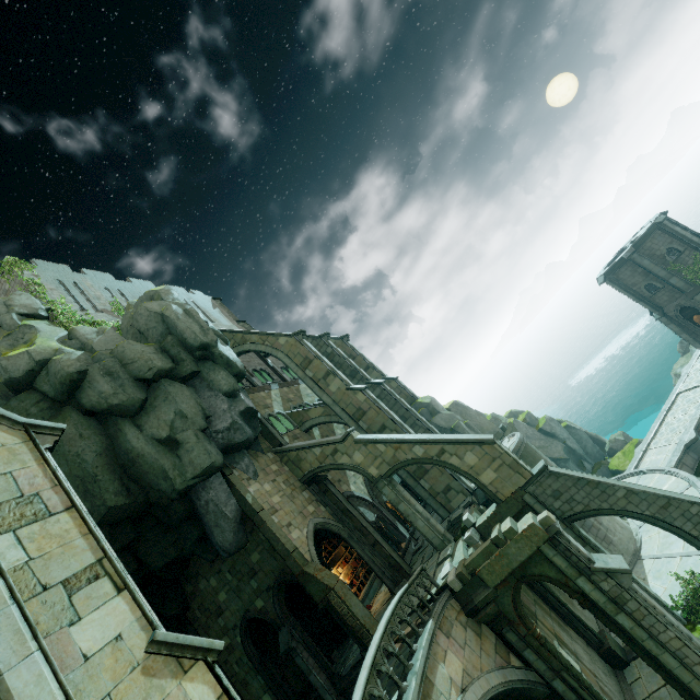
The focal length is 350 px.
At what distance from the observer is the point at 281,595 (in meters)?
16.8

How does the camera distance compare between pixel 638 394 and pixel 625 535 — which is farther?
pixel 638 394

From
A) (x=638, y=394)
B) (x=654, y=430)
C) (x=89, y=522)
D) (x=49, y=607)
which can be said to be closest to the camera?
(x=49, y=607)

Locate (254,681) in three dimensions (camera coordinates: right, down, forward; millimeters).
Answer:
(-4734, 16420, 17312)

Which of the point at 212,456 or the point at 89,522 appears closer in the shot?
the point at 89,522

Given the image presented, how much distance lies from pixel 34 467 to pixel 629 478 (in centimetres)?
3228

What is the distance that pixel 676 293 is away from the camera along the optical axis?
29.3 m

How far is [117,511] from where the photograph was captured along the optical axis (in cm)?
1596

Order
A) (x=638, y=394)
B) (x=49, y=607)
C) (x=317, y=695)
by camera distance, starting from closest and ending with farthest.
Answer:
(x=49, y=607) → (x=317, y=695) → (x=638, y=394)

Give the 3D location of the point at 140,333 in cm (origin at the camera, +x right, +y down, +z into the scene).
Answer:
(-1288, -104, 2152)

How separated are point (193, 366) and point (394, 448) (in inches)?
471

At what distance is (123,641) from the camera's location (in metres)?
6.24

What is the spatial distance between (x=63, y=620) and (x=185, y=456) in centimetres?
1139

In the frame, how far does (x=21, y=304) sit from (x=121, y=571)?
814 inches

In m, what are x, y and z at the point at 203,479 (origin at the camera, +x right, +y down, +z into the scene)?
(-7.12, 6.32, 17.08)

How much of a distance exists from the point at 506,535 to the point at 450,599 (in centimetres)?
337

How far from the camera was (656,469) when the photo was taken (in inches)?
893

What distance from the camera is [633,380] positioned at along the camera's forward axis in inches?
3100

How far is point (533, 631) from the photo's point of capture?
12688 millimetres

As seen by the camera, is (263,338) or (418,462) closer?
(418,462)

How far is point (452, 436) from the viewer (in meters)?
17.7

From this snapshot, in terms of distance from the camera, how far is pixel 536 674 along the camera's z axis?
13.0 meters

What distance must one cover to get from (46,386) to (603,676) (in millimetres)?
27424
